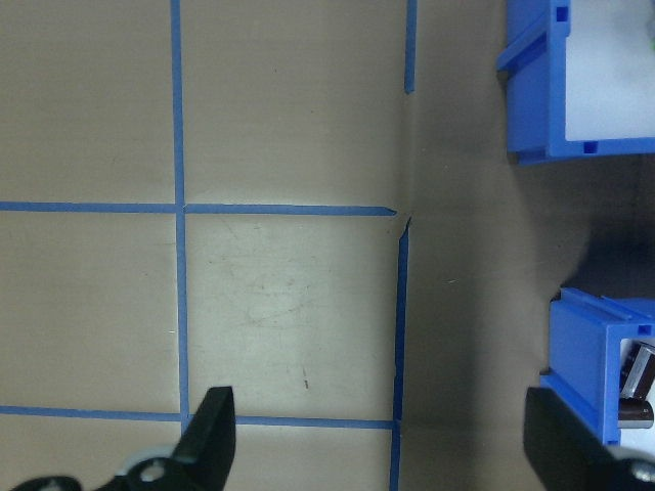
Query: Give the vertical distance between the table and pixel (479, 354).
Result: 0.0 inches
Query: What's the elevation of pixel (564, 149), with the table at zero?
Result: 4.7 inches
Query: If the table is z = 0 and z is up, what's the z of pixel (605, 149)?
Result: 4.5 inches
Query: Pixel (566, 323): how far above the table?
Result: 1.6 inches
